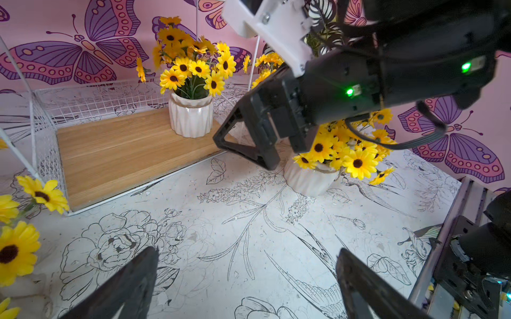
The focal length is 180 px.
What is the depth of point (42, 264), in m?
0.20
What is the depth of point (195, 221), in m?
0.27
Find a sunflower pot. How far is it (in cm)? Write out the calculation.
Position in the image: (190, 113)
Edges: (169, 112), (212, 117)
Apparent span = sqrt((212 - 169)**2 + (117 - 112)**2) = 43 px
Actual span ~ 8.6 cm
Depth = focal length * actual span / apparent span = 180 * 8.6 / 43 = 36.0 cm
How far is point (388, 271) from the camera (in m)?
0.27
